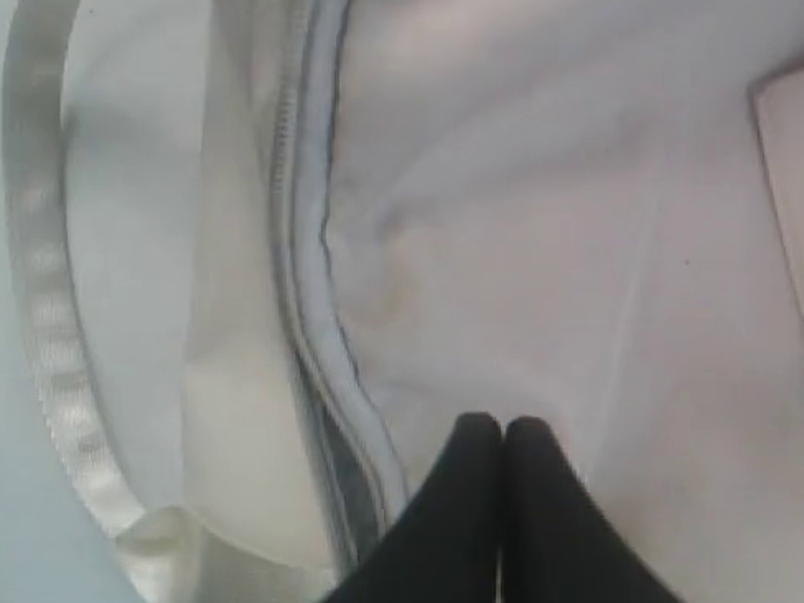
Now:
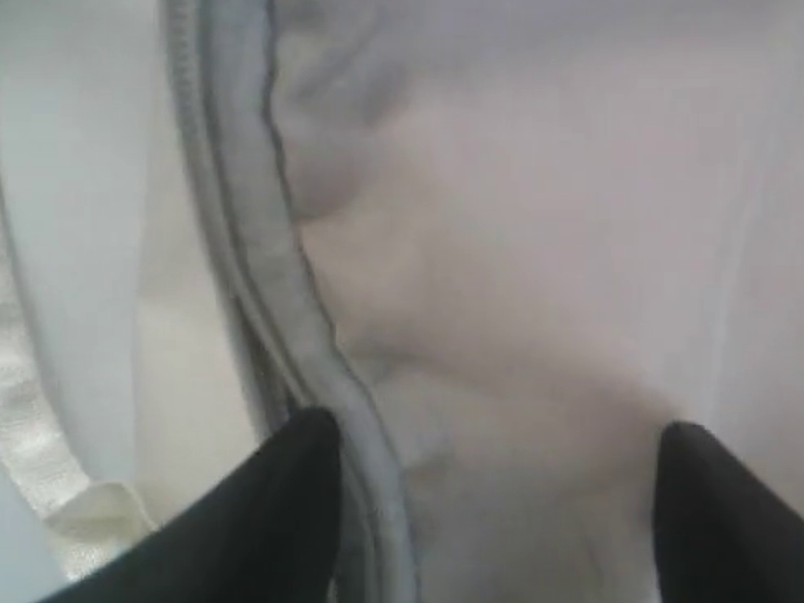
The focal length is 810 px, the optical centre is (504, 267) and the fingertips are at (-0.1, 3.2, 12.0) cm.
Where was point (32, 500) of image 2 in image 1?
[102, 524]
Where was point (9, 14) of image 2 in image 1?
[85, 143]
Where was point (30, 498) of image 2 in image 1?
[101, 523]
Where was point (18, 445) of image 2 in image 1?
[90, 482]
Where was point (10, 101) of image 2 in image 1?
[84, 211]
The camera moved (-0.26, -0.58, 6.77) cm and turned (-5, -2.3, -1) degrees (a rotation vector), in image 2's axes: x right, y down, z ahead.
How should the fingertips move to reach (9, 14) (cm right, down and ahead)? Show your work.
Match in image 1: (85, 143)
Lens distortion: small
With the camera's turn undone = (85, 143) rotated by (5, 2.3, 1) degrees = (121, 66)
Parallax in x = 121 - 9 = 112 px
Pixels from centre = 121 - 504 = -383 px
Depth = (focal length · move right - pixels from centre · move ahead) / parallax = (810 · (-0.26) - (-383) · 6.77) / 112 = (-210.6 - (-2592.91)) / 112 = 2382.31 / 112 = 21.3 cm
Right of the camera ≈ -12.9 cm
Down from the camera ≈ -6.6 cm
From the fingertips = (right, down, depth) - fingertips = (-12.9, -6.6, 21.3) - (-0.1, 3.2, 12.0) = (-12.8, -9.8, 9.3) cm
Is that point where the fingertips would close? no
